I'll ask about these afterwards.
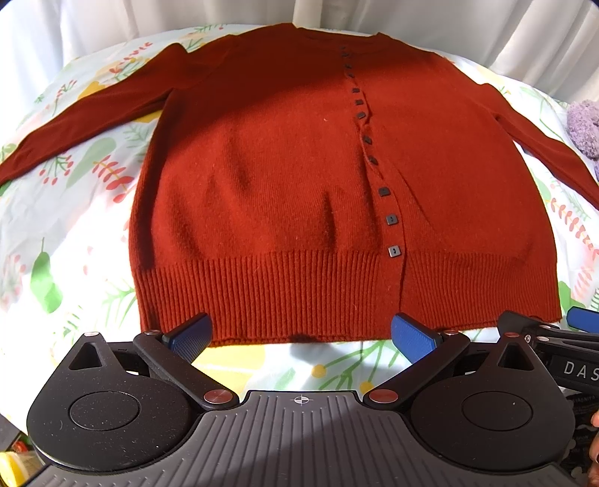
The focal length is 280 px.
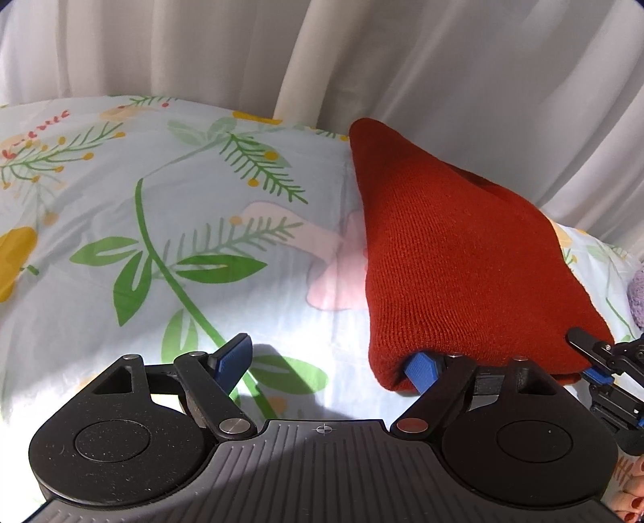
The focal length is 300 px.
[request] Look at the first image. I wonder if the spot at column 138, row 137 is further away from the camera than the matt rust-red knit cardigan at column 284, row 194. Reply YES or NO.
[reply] YES
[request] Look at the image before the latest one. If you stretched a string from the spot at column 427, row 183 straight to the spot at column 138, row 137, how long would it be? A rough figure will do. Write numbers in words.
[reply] Thirty-three centimetres
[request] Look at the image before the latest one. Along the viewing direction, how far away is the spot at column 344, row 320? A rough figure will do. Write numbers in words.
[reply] Twenty centimetres
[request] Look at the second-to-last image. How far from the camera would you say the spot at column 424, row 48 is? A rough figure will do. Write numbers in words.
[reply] Forty-two centimetres
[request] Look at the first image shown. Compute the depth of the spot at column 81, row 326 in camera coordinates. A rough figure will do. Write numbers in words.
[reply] Eighteen centimetres
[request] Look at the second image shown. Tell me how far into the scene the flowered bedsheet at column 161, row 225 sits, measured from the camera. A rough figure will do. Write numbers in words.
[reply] Nineteen centimetres
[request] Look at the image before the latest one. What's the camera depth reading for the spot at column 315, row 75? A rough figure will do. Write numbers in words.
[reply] Thirty-three centimetres
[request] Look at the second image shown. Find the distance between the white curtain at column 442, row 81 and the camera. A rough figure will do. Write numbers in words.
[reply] Thirty centimetres
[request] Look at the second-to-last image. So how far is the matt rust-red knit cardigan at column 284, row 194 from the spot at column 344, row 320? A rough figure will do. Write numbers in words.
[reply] Eleven centimetres
